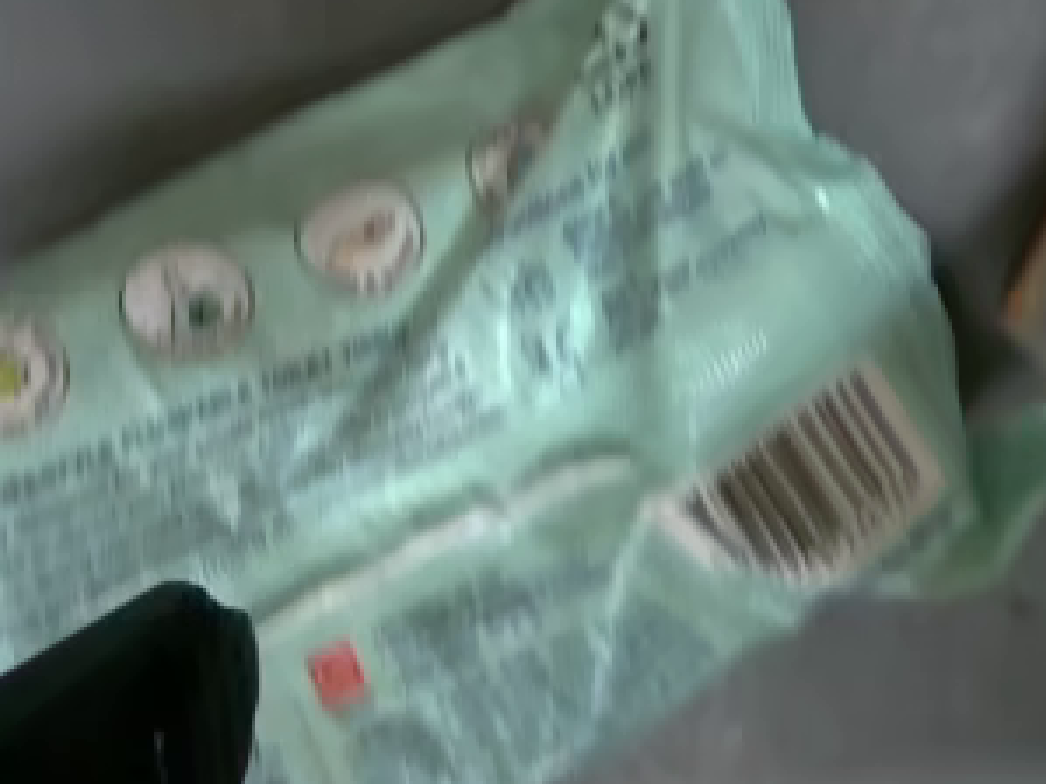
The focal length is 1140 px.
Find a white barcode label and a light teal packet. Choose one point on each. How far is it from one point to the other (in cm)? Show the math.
White barcode label: at (799, 512), depth ~ 11.1 cm
Light teal packet: at (481, 383), depth ~ 11.3 cm
Gap in the image plane ~ 3.4 cm
Depth gap = 11.3 - 11.1 = 0.2 cm
Distance = sqrt(gap in the image plane**2 + depth gap**2) = sqrt(3.4**2 + 0.2**2) = 3.4 cm
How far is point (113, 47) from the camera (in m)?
0.14
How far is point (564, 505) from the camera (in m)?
0.11
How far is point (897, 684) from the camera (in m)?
0.14
